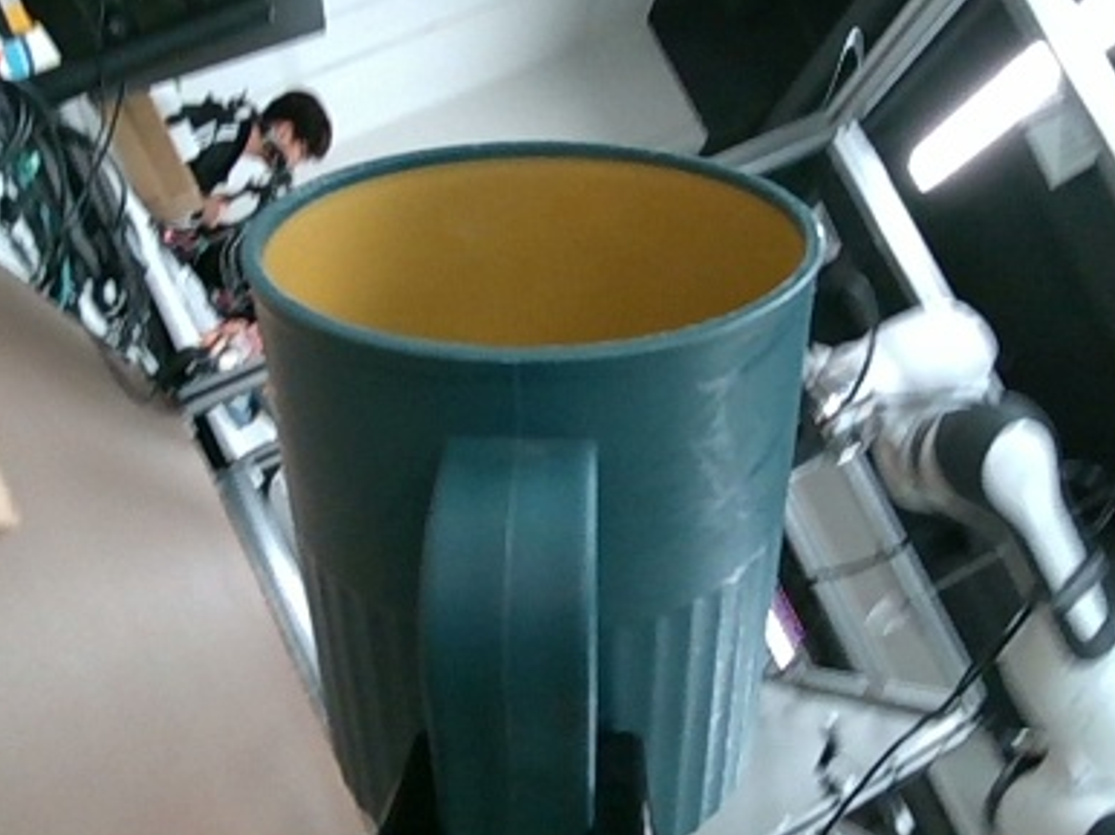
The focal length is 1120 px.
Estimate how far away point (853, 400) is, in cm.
114.1
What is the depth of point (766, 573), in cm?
15.5
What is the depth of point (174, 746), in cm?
85.1
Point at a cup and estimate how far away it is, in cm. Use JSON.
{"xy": [527, 507], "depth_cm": 12.1}
